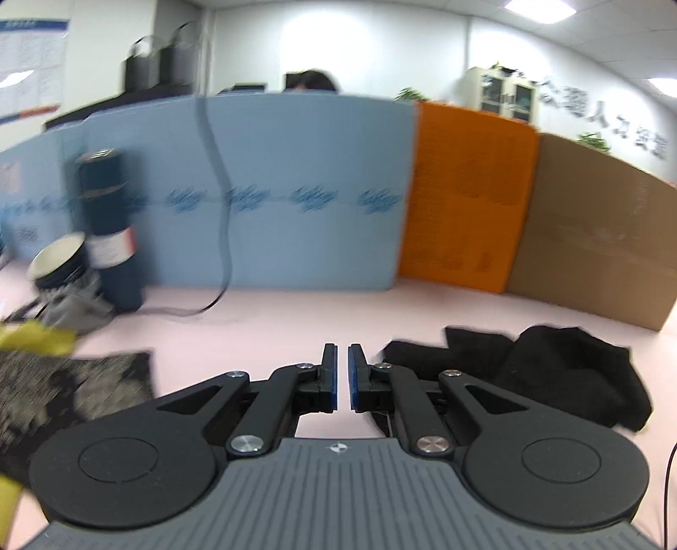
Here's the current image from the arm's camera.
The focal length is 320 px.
Question: For this image, determine the depth of the surface at (431, 28). Use a full sentence.
Answer: The range from the camera to the surface at (431, 28) is 2.80 metres.

Question: Seen from the camera, which is farther off, the surface at (362, 19) or the surface at (263, 372)? Use a full sentence.
Answer: Of the surface at (362, 19) and the surface at (263, 372), the one farther from the camera is the surface at (362, 19).

Question: Quick sanity check: the surface at (405, 265) more than 0.3 metres out from the camera?
Answer: Yes.

Question: Which is further into the scene, the surface at (288, 16) or the surface at (400, 452)? Use a full sentence.
Answer: Seen from the camera, of the surface at (288, 16) and the surface at (400, 452) the further one is the surface at (288, 16).

Question: What distance separates the surface at (414, 29) from the camera? Use a full sentence.
Answer: Along the camera's viewing axis, the surface at (414, 29) is 2.84 metres out.

